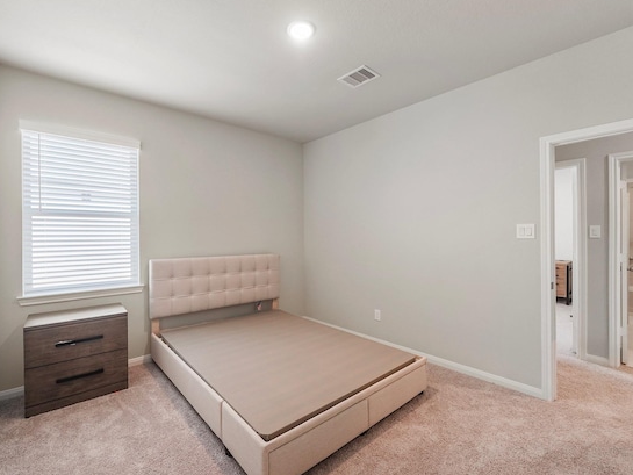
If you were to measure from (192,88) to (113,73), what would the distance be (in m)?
0.63

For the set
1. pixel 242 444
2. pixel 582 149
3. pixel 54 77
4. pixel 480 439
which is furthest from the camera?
pixel 582 149

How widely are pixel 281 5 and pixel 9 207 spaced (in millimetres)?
2606

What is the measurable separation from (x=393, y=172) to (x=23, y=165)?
346cm

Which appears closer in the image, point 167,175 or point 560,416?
point 560,416

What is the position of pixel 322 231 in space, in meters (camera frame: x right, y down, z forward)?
(0.07, -0.08, 4.35)

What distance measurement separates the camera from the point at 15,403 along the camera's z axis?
228cm

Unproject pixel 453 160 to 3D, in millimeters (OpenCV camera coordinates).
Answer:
(1294, -730, 3046)

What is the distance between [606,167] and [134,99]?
4.72 m

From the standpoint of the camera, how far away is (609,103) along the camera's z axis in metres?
2.29

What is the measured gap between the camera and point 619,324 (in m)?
3.12

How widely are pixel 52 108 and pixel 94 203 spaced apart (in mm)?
855

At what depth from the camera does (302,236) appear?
462 cm

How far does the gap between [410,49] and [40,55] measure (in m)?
2.77

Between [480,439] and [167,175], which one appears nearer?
[480,439]

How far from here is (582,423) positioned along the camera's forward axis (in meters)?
2.20

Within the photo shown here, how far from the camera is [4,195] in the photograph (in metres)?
2.36

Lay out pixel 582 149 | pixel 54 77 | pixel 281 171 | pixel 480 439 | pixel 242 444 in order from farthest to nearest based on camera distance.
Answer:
pixel 281 171 > pixel 582 149 > pixel 54 77 > pixel 480 439 > pixel 242 444

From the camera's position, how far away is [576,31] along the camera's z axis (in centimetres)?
223

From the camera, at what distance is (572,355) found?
3430 millimetres

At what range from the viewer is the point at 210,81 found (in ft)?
8.94

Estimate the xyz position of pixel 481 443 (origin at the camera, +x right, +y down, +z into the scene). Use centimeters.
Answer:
(103, 129, 198)

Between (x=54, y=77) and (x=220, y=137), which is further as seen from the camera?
(x=220, y=137)
